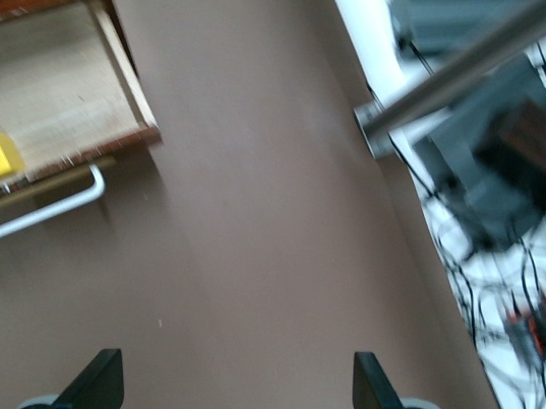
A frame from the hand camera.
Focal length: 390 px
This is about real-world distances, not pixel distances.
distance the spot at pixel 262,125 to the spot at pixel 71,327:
414 mm.
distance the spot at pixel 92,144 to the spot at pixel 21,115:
83 mm.
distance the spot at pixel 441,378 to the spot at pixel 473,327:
133 mm.
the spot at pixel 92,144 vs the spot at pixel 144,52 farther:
The spot at pixel 144,52.
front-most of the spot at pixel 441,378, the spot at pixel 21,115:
The spot at pixel 21,115.
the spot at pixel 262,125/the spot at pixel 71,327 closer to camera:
The spot at pixel 71,327.
